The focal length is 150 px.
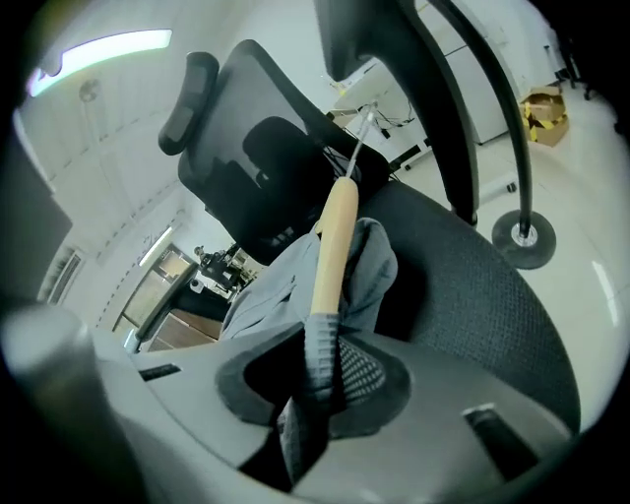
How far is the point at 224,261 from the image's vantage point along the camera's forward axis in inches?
93.56

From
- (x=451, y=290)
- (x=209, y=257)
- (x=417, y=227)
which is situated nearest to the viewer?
(x=451, y=290)

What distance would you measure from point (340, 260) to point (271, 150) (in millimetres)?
345

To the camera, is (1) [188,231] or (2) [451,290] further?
(1) [188,231]

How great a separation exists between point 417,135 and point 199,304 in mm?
1916

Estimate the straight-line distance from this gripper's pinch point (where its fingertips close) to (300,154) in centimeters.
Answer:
33.3

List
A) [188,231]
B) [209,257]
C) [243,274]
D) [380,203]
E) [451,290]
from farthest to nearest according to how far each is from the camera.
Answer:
[188,231]
[243,274]
[209,257]
[380,203]
[451,290]

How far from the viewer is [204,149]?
33.4 cm

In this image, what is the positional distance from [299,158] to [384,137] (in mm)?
1504

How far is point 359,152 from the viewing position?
27.2 centimetres

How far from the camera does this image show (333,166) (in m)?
0.30

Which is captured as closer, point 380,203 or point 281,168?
point 380,203

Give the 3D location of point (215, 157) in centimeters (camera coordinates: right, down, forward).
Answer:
(-29.8, -27.3, 34.1)

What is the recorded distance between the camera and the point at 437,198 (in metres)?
0.89

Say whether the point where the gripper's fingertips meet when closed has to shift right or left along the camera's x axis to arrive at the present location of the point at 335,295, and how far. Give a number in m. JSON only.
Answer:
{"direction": "right", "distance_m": 0.019}

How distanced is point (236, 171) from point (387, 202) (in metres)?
0.39

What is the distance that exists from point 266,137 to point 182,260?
16.573 ft

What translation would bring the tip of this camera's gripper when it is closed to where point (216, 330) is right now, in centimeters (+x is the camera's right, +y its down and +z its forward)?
(-146.1, 111.0, 165.5)

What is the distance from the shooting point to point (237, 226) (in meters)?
0.44

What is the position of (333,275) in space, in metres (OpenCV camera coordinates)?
(0.011, 0.017, 0.098)

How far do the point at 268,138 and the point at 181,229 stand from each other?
17.060 feet

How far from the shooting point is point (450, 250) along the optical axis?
109 millimetres

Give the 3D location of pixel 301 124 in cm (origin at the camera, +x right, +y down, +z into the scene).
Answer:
(-3.3, -26.8, 25.9)

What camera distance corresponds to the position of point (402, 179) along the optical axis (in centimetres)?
129.1

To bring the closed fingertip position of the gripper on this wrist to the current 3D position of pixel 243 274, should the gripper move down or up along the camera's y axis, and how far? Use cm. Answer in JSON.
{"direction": "down", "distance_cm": 44.8}

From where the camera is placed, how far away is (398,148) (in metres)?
1.24

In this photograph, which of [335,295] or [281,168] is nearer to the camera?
[335,295]
